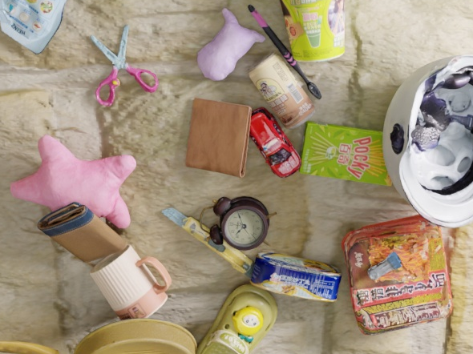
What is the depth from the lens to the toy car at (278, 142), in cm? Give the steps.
Edge pixels: (252, 110), (293, 173)
Real span parallel to the image plane: about 12.1 cm
Span in pixels = sqrt((293 - 252)^2 + (173 - 110)^2) = 75 px
Focal length: about 740 px
Depth = focal length * real span / span in pixels = 740 * 12.1 / 75 = 119.4 cm
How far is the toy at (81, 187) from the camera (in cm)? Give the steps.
Edge pixels: (10, 187), (130, 218)
Real span parallel to the image plane: about 19.6 cm
Span in pixels = sqrt((130 - 10)^2 + (218 - 187)^2) = 124 px
Depth = focal length * real span / span in pixels = 740 * 19.6 / 124 = 117.0 cm
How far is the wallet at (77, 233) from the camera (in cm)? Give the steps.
Edge pixels: (37, 223), (127, 245)
Real span parallel to the image plane: about 14.5 cm
Span in pixels = sqrt((127 - 37)^2 + (245 - 223)^2) = 93 px
Depth = focal length * real span / span in pixels = 740 * 14.5 / 93 = 115.4 cm
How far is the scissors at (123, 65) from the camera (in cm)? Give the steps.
Edge pixels: (90, 36), (112, 104)
Real span parallel to the image plane: about 11.4 cm
Span in pixels = sqrt((112 - 90)^2 + (104 - 36)^2) = 71 px
Depth = focal length * real span / span in pixels = 740 * 11.4 / 71 = 118.8 cm
